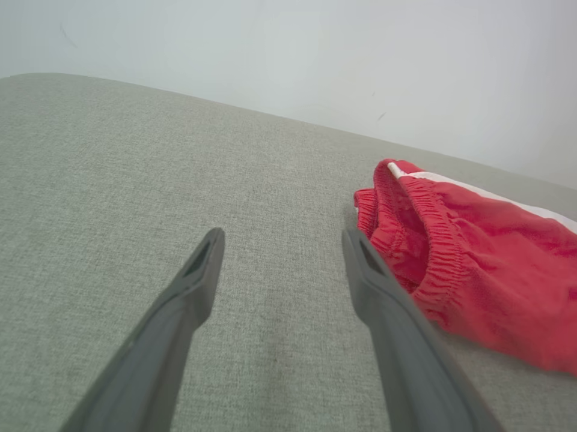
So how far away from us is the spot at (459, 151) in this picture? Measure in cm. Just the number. 65.0
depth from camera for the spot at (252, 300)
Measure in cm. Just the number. 17.1
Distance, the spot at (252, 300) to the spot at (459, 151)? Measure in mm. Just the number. 653
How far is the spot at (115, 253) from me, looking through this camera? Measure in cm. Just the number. 17.2
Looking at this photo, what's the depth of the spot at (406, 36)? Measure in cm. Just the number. 52.3
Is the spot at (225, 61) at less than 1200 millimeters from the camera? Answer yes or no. Yes.
